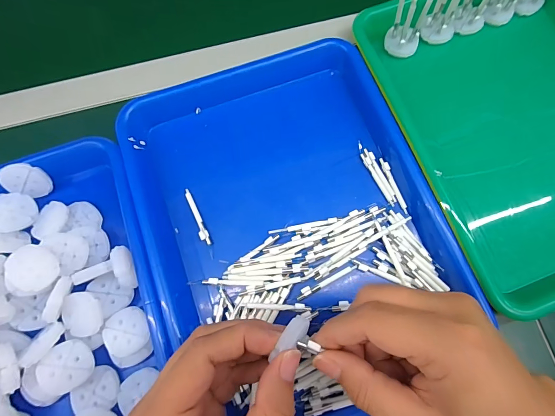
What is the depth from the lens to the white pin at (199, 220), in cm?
30.2
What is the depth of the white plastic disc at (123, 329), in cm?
26.4
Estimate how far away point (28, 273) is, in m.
0.256
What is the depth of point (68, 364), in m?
0.244
